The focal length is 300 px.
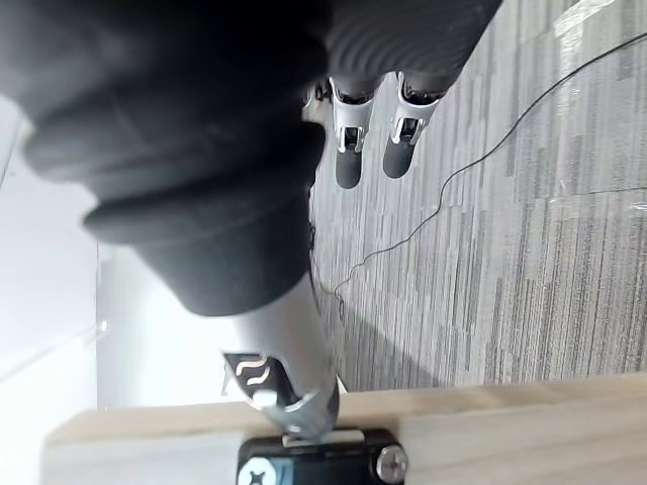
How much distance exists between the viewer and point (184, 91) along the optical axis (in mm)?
42

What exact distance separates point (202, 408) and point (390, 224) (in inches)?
66.73

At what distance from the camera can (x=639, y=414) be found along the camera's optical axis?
11.7 centimetres

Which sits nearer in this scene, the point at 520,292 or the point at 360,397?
the point at 360,397

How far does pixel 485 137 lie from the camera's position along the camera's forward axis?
3.474ft

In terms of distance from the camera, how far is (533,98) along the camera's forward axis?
88.5cm

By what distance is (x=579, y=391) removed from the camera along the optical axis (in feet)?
0.392

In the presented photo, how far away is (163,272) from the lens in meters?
0.058

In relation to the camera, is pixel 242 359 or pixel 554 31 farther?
pixel 554 31

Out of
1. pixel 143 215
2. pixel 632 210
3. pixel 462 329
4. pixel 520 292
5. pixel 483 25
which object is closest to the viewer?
pixel 143 215

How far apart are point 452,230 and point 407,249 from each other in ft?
1.112

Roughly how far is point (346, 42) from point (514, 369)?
1.089 m

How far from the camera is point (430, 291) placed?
1.325 metres

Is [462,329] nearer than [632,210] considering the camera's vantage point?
No

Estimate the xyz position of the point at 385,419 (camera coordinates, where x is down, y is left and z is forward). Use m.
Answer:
(0.055, -0.024, 0.101)

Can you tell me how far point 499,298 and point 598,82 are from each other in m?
0.612

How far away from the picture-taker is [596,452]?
4.59 inches

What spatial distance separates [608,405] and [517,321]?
3.063 ft

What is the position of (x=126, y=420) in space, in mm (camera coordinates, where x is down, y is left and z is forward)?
(60, 67, 110)

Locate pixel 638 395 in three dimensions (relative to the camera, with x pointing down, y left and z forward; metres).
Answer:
(0.056, -0.128, 0.117)

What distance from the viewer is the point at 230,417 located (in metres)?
0.107

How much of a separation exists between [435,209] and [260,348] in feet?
4.533

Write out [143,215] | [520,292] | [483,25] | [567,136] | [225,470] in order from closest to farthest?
1. [143,215]
2. [483,25]
3. [225,470]
4. [567,136]
5. [520,292]
